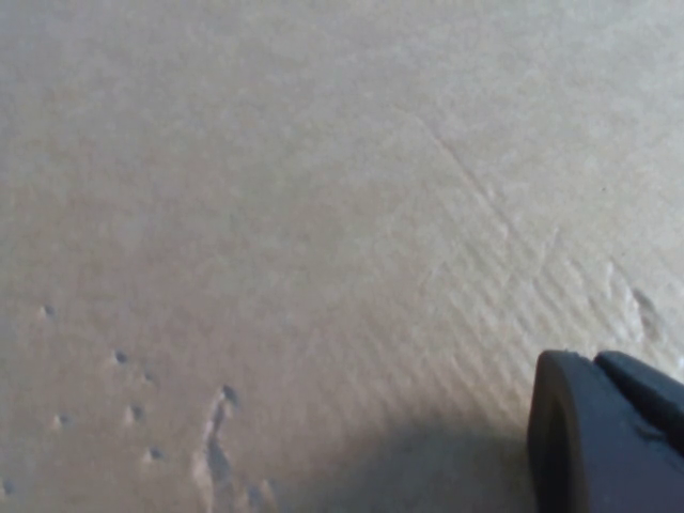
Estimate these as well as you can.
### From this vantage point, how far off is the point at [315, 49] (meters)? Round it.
Around 0.17 meters.

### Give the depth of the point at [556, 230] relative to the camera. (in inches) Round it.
About 6 inches from the camera.

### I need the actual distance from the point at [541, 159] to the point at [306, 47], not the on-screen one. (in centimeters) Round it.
7 centimeters

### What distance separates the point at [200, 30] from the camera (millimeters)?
Depth: 169 millimeters.

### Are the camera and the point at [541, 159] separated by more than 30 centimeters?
no

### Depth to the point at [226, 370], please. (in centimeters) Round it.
Close to 12 centimeters.

